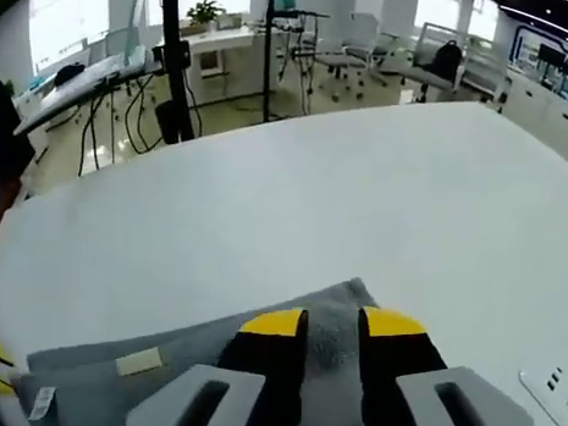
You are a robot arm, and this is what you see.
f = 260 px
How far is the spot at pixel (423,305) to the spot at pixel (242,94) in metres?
2.91

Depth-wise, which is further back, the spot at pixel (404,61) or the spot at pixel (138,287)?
spot at pixel (404,61)

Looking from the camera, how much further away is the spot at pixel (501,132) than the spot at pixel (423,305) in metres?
0.25

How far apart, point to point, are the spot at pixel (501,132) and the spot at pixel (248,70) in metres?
2.59

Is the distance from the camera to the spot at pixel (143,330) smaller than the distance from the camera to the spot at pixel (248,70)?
Yes.

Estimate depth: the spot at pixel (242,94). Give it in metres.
2.66

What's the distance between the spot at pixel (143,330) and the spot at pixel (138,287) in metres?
0.04

